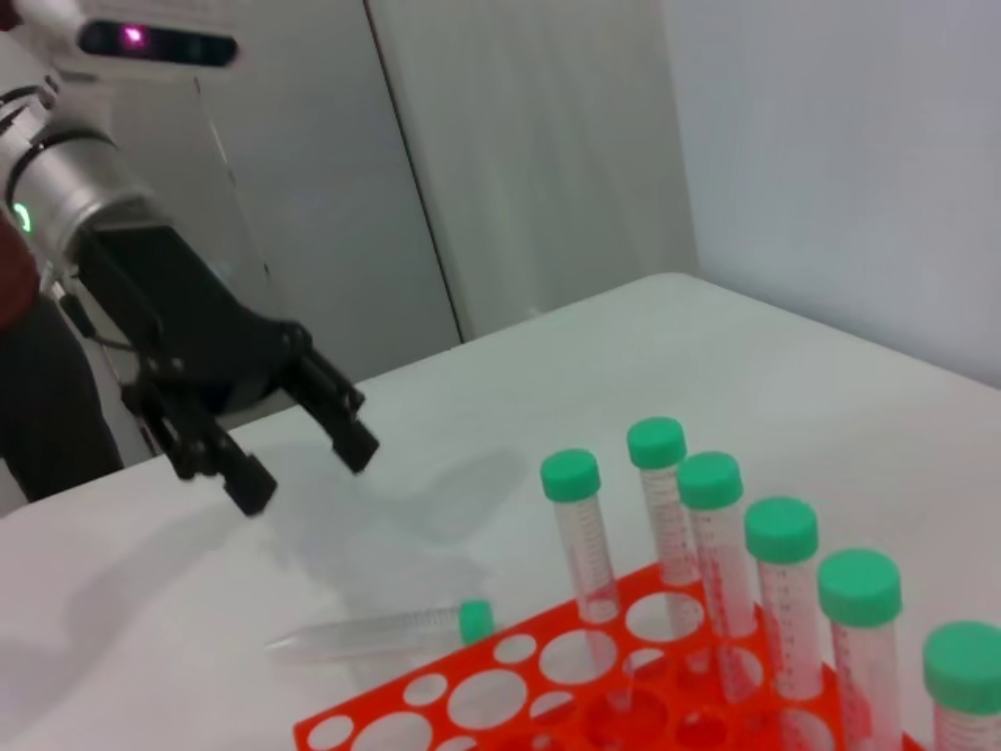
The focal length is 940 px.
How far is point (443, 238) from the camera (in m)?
1.875
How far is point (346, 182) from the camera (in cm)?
181.0
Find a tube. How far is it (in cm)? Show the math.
Position in the image: (376, 634)
Opposite edges: (273, 654), (493, 620)
Size in the image = √((493 - 273)² + (654 - 620)²) = 223 px
True size ≈ 11.6 cm
Depth = focal length · true size / size in the image = 940 · 11.6 / 223 = 48.9 cm
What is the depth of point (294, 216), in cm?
182.7
